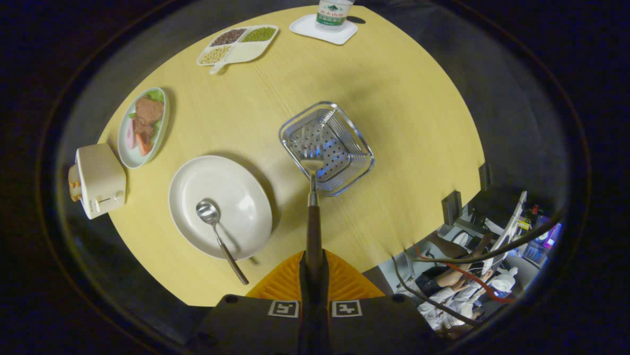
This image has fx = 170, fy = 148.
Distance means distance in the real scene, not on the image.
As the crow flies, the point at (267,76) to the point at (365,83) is 0.180 m.
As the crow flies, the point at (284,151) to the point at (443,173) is 0.335 m.
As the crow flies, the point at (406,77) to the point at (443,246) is 1.307 m.
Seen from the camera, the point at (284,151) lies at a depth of 0.278 m.
